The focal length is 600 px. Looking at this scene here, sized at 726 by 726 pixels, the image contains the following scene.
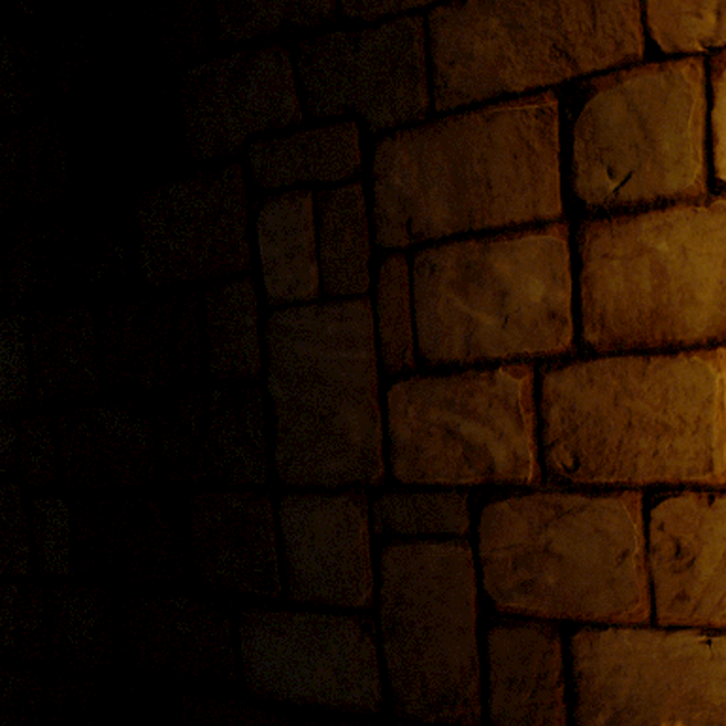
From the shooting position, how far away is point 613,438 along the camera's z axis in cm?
146

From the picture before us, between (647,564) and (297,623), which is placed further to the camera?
(297,623)

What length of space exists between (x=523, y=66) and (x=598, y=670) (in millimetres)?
1533

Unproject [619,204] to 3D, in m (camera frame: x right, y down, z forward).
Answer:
(0.62, -0.38, 1.46)

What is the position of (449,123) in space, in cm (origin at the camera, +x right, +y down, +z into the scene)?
(24, -63, 163)

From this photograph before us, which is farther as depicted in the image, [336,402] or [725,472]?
[336,402]

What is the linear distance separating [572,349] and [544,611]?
2.24 feet

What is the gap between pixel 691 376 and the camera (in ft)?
4.57

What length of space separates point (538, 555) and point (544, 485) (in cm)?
18

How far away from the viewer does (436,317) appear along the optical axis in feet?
5.39

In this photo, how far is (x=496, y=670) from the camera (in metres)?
1.58

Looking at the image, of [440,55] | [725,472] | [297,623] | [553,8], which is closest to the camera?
[725,472]

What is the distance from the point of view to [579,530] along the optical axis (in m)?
1.49

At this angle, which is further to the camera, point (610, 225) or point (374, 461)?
point (374, 461)

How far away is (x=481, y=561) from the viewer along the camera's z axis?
159 centimetres

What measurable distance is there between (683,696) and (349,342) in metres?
1.23

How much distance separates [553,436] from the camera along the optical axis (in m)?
1.52

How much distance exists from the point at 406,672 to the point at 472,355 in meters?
0.92

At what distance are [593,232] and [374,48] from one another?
0.80 m

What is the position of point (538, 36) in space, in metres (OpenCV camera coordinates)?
(0.44, -0.81, 1.53)

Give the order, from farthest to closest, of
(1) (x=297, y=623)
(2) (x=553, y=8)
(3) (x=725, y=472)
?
(1) (x=297, y=623), (2) (x=553, y=8), (3) (x=725, y=472)

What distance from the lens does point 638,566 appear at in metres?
1.44

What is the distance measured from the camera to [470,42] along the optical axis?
1603mm
